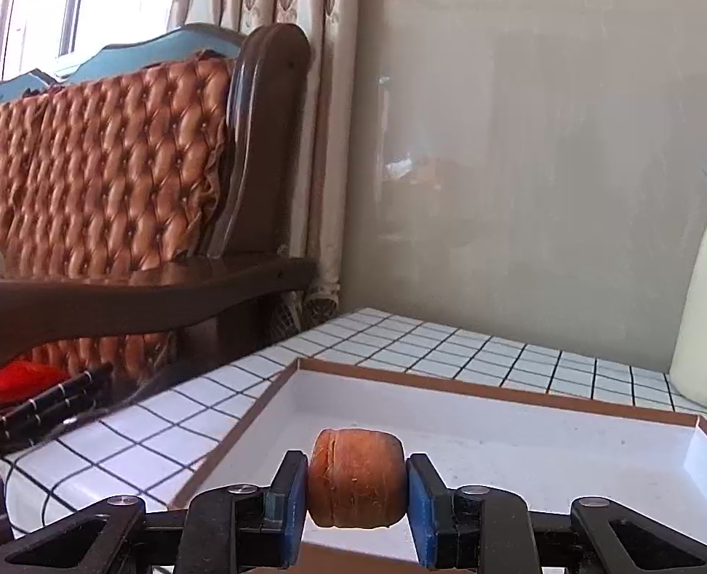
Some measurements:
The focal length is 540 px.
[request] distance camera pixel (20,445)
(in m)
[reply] 0.504 metres, roughly.
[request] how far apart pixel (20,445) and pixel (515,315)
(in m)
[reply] Roughly 0.646 metres in a straight line.
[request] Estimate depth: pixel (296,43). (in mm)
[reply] That's 718 millimetres.
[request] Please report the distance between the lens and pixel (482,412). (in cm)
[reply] It's roughly 39.3 centimetres from the lens.
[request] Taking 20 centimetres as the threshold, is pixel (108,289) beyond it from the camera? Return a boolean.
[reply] true
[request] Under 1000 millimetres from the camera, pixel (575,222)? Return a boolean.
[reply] true
